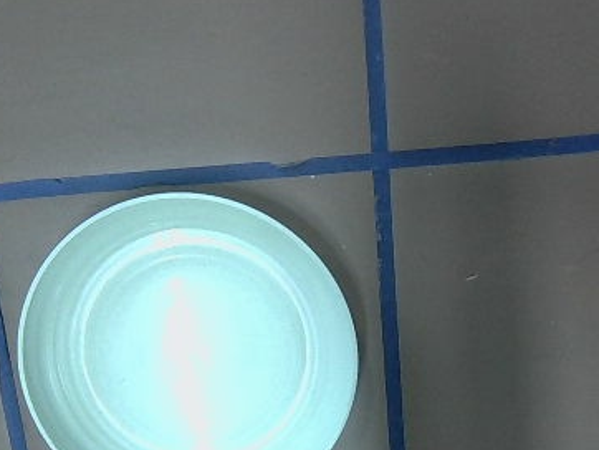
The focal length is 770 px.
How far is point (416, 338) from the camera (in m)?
0.48
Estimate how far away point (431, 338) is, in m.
0.48
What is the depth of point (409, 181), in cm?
45.2
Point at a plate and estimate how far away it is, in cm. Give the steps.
Location: (57, 351)
Edge pixels: (19, 355), (356, 355)
Span in the image = 356 - 19 = 337 px
True span ~ 19.7 cm
Depth = focal length * true span / span in the image = 770 * 19.7 / 337 = 45.0 cm
